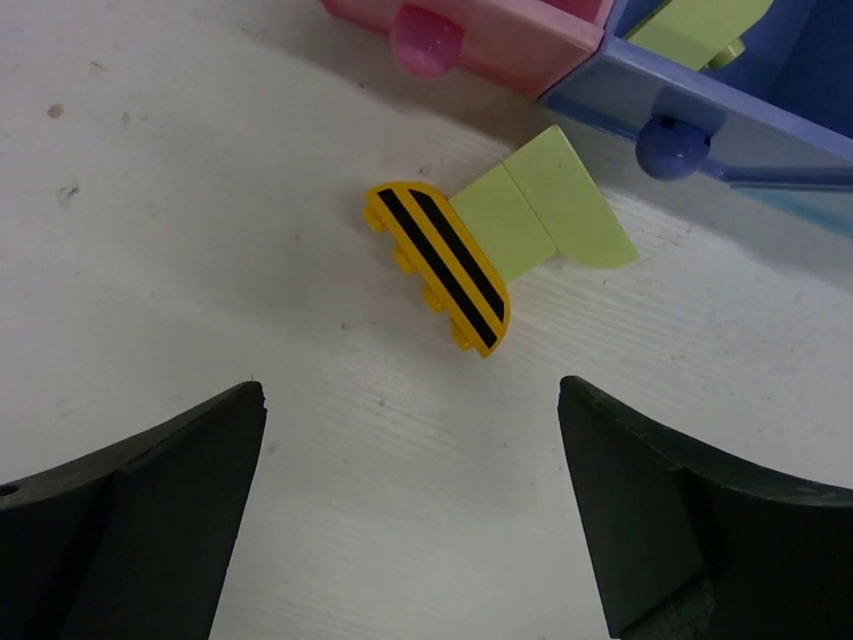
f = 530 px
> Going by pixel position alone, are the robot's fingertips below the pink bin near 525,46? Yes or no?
Yes.
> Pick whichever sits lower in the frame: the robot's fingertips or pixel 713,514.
Pixel 713,514 is lower in the frame.
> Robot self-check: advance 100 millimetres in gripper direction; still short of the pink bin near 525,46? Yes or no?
No
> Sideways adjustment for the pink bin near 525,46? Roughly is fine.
Something like 28 millimetres right.
